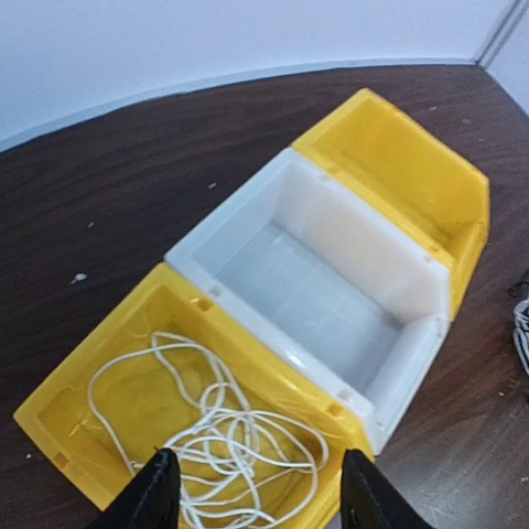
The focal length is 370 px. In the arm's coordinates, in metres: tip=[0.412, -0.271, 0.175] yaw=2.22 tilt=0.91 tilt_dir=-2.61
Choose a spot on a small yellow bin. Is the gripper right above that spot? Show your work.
Small yellow bin: pixel (368, 143)
Spot straight below the gripper: (225, 459)
Offset right in the image ≈ 0.124 m
Offset up in the image ≈ 0.270 m
Image right, in the arm's axes = (cos(yaw), sin(yaw)) = (cos(2.22), sin(2.22)) = (-0.605, 0.797)
Image up, in the arm's axes = (-sin(yaw), cos(yaw)) = (-0.797, -0.605)
Move = offset right * image right + offset up * image up = 0.124 * (-0.605, 0.797) + 0.270 * (-0.797, -0.605) = (-0.290, -0.065) m
New position = tip + move = (0.412, -0.271) + (-0.290, -0.065) = (0.122, -0.336) m
Distance to move = sqrt((-0.290)^2 + (-0.065)^2) = 0.297 m
Lined up (within 0.02 m)? 0.297 >= 0.02, so no
